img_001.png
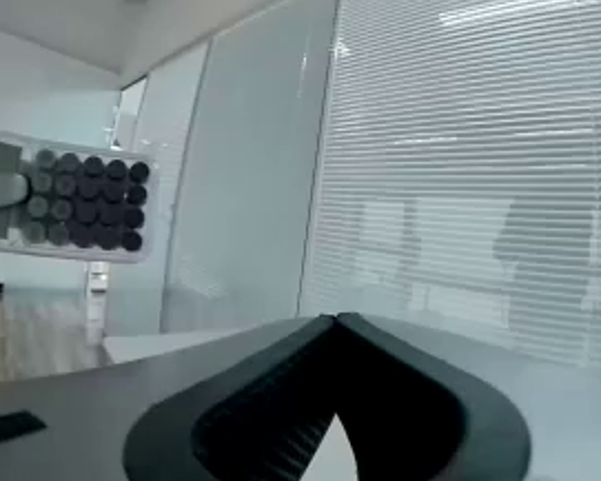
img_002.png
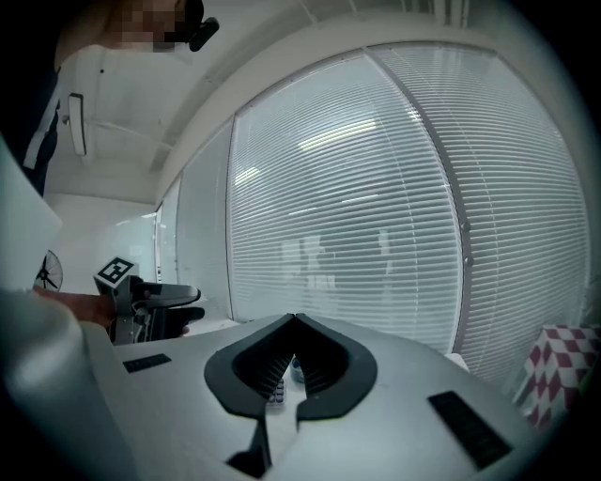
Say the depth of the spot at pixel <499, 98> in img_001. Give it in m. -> 0.738
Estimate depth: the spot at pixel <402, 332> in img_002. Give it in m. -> 0.388
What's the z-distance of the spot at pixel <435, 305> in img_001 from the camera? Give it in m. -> 0.897
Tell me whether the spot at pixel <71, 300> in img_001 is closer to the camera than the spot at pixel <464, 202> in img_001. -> no
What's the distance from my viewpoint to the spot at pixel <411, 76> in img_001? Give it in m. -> 0.916
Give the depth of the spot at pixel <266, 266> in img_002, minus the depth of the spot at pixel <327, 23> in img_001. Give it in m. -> -0.515
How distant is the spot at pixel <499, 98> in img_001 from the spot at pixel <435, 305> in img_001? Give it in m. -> 0.596
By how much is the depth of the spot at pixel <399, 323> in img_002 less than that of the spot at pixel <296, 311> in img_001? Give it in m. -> 0.851
